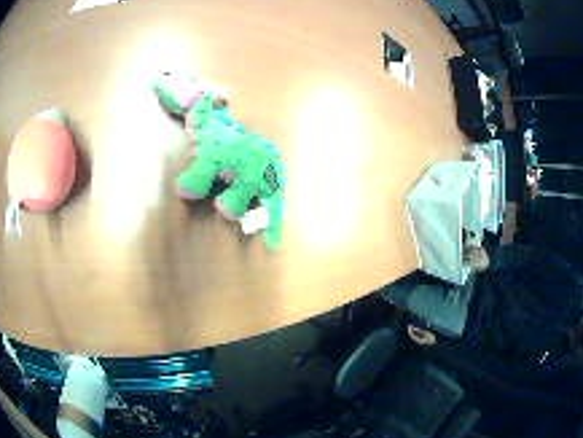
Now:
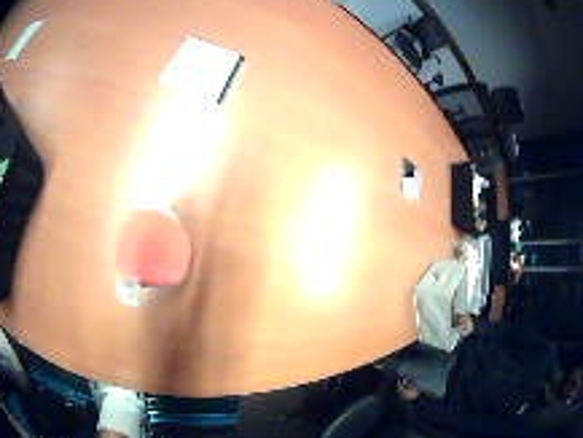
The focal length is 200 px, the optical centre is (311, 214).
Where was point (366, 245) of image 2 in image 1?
[343, 132]
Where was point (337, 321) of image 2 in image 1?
[312, 237]
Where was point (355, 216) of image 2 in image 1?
[321, 91]
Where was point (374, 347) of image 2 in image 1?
[373, 272]
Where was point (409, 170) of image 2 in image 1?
[396, 53]
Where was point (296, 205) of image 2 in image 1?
[223, 76]
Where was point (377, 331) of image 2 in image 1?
[374, 251]
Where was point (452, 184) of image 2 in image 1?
[453, 78]
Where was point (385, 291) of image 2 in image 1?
[379, 197]
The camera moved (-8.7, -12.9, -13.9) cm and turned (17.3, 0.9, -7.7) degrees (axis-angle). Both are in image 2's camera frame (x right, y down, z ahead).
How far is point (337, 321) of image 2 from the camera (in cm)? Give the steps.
Same point in image 1: (312, 237)
Lens distortion: too large to triangulate
Estimated depth ≈ 50.4 cm
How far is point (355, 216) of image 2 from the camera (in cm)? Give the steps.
Same point in image 1: (321, 91)
Lens distortion: too large to triangulate
Estimated depth ≈ 56.2 cm
